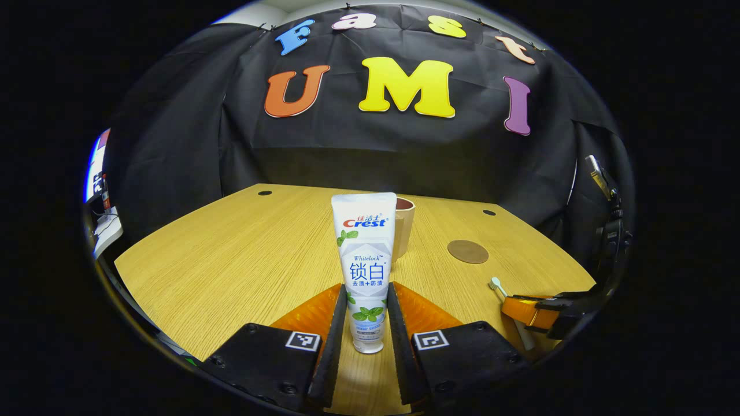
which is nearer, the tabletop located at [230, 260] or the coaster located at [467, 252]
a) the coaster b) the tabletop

b)

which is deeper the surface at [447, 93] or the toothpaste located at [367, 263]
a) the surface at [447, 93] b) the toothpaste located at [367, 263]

a)

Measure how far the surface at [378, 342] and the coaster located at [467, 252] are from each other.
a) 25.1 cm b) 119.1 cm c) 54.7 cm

a)

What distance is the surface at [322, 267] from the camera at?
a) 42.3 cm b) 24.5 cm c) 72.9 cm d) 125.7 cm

b)

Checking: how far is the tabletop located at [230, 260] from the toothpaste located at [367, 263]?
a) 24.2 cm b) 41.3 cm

a)

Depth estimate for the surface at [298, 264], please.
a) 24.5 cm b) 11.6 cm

a)

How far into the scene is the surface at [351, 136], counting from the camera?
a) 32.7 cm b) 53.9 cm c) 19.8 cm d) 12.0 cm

b)

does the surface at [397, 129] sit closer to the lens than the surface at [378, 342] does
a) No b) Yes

a)

